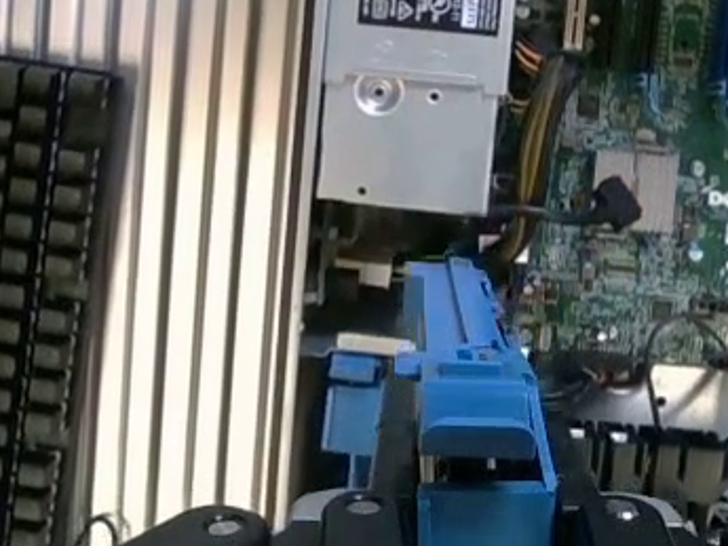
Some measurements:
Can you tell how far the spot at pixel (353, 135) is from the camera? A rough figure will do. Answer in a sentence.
The distance between the lens and the spot at pixel (353, 135) is 12 in.
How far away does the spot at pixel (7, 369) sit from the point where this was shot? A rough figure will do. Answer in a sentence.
The scene depth at the spot at pixel (7, 369) is 19 in.
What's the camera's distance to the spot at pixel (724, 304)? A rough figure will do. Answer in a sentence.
Along the camera's viewing axis, the spot at pixel (724, 304) is 18 in out.
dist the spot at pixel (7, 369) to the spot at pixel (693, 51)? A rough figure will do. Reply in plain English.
Straight-line distance, the spot at pixel (7, 369) to the spot at pixel (693, 51): 16 in.
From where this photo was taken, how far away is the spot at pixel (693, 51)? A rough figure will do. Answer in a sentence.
The camera is separated from the spot at pixel (693, 51) by 17 in.
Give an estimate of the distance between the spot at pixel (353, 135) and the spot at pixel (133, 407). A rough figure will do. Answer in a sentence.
The distance of the spot at pixel (353, 135) from the spot at pixel (133, 407) is about 11 in.
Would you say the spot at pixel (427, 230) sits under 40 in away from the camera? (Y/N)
Y
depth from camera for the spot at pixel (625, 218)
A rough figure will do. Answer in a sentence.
The range from the camera to the spot at pixel (625, 218) is 15 in.
